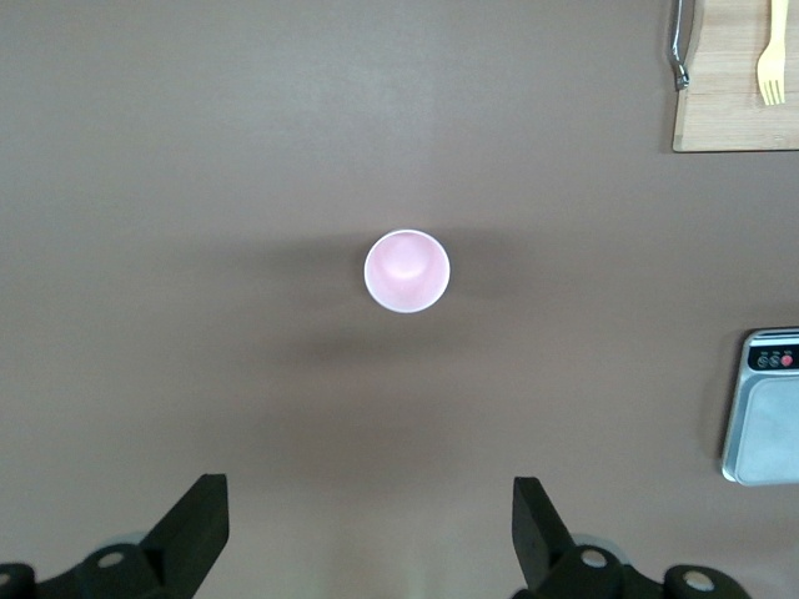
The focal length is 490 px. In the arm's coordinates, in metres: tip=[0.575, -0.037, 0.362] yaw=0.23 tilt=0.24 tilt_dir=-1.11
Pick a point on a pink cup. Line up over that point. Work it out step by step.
Pink cup: pixel (406, 270)
Spot straight below the gripper: (372, 257)
Gap right in the picture ≈ 0.034 m
Gap up in the picture ≈ -0.016 m
Picture right, in the arm's axes = (cos(yaw), sin(yaw)) = (cos(0.23), sin(0.23)) = (0.974, 0.228)
Picture up, in the arm's axes = (-sin(yaw), cos(yaw)) = (-0.228, 0.974)
Move = gap right * picture right + gap up * picture up = 0.034 * (0.974, 0.228) + (-0.016) * (-0.228, 0.974) = (0.037, -0.008) m
Target = tip + move = (0.575, -0.037) + (0.037, -0.008) = (0.612, -0.045) m
Distance to move = sqrt(0.037^2 + (-0.008)^2) = 0.038 m
Lined up already (within 0.02 m)? 0.038 >= 0.02, so no
